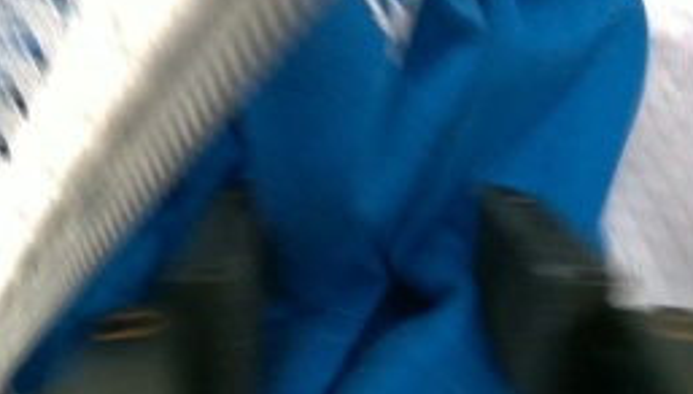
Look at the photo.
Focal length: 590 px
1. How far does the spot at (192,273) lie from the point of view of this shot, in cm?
Estimated at 7.4 cm.
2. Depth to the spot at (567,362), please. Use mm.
Estimated at 77 mm.
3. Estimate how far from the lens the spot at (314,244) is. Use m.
0.098 m from the camera.
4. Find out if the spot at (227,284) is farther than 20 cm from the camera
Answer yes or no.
no
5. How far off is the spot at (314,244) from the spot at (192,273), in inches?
It comes to 1.1 in.
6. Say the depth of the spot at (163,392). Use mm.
I'd say 59 mm.
